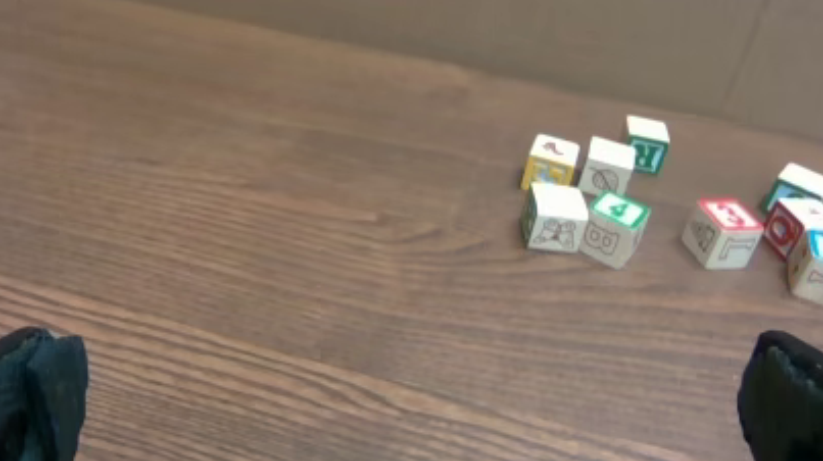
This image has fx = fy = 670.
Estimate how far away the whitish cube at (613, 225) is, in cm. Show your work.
True span ~ 4.0 cm
Edge pixels: (600, 260), (625, 198)
Span in pixels = sqrt((625 - 600)**2 + (260 - 198)**2) = 67 px
Depth = focal length * true span / span in pixels = 670 * 4.0 / 67 = 40.0 cm
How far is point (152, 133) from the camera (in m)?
0.460
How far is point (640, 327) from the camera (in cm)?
35.4
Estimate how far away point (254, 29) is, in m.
0.646
